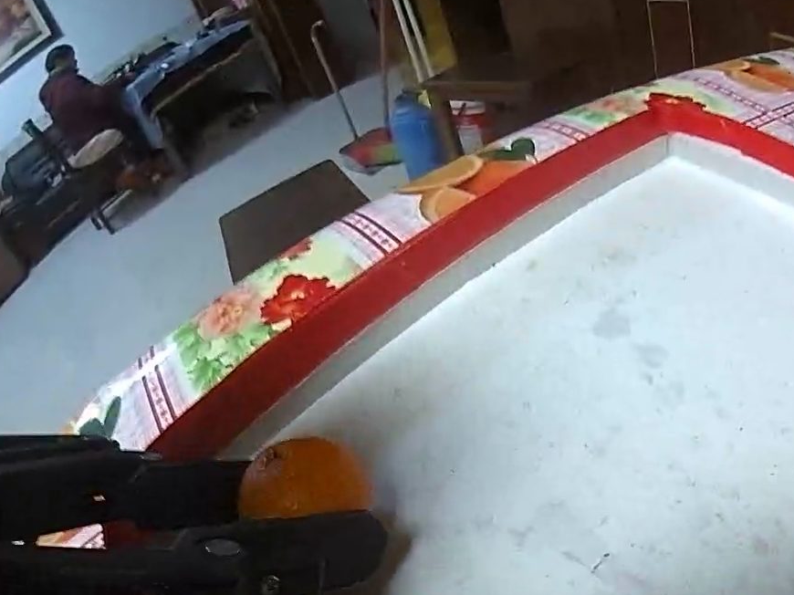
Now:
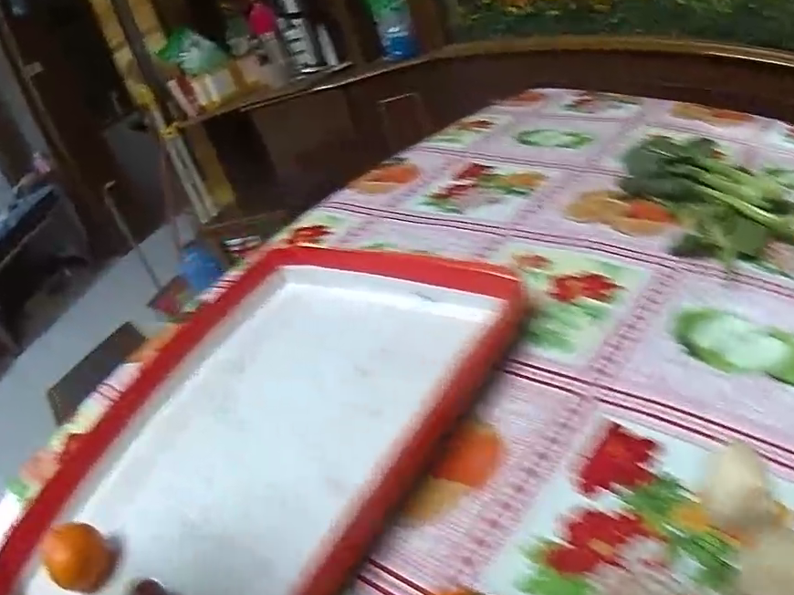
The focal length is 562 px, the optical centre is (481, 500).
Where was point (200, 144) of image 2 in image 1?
[426, 0]
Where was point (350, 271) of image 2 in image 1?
[788, 176]
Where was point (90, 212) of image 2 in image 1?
[288, 51]
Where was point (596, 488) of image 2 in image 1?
out of view
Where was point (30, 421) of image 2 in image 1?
[199, 244]
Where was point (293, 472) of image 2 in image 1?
[766, 480]
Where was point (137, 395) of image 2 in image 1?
[444, 246]
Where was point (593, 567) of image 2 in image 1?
out of view
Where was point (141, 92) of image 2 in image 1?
out of view
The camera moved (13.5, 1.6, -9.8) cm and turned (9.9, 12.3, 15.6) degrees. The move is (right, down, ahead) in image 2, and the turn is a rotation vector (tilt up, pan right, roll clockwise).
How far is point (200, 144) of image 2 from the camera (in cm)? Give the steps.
In image 1: (426, 0)
Lens distortion: too large to triangulate
Depth ≈ 154.0 cm
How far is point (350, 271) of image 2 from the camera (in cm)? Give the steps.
In image 1: (788, 176)
Lens distortion: too large to triangulate
Depth ≈ 32.5 cm
